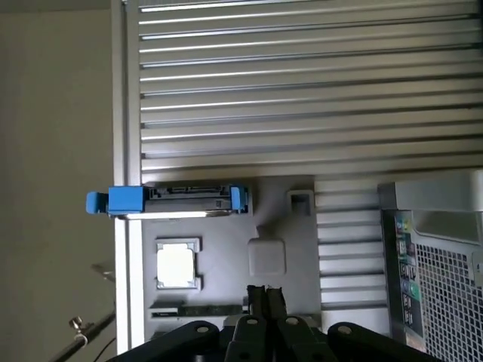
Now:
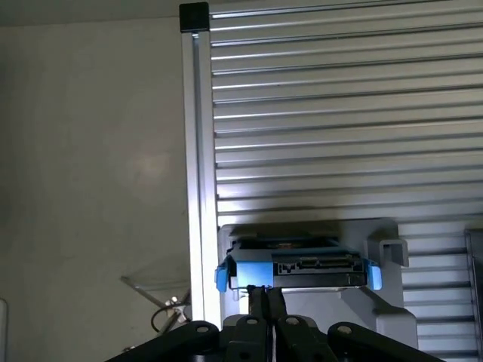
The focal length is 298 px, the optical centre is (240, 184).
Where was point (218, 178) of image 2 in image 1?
[143, 137]
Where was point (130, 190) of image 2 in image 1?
[101, 177]
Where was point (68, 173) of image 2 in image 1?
[39, 160]
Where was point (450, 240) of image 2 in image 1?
[364, 196]
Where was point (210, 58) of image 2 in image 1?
[138, 22]
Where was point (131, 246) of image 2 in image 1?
[102, 233]
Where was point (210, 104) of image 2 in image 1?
[137, 67]
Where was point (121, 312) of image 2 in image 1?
[91, 299]
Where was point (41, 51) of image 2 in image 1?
[13, 38]
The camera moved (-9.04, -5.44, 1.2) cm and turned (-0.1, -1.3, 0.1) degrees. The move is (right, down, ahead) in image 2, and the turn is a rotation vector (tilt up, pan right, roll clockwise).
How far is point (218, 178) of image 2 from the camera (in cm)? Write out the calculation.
Match in image 1: (143, 137)
Lens distortion: small
Corrected for the turn = (143, 137) rotated by (0.1, 1.3, -0.1) degrees = (150, 137)
Disparity in x = 150 - 218 = -68 px
Pixels from centre = 150 - 240 = -90 px
Depth = (focal length * move right - pixels from centre * move ahead) / disparity = (298 * (-9.04) - (-90) * 1.2) / (-68) = (-2693.92 - (-108)) / (-68) = -2585.92 / (-68) = 38.0 cm
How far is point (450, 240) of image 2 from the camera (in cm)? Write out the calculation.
Match in image 1: (364, 196)
Lens distortion: small
Corrected for the turn = (364, 196) rotated by (0.1, 1.3, -0.1) degrees = (372, 195)
Disparity in x = 372 - 450 = -78 px
Pixels from centre = 372 - 240 = 132 px
Depth = (focal length * move right - pixels from centre * move ahead) / disparity = (298 * (-9.04) - 132 * 1.2) / (-78) = (-2693.92 - 158.4) / (-78) = -2852.32 / (-78) = 36.6 cm
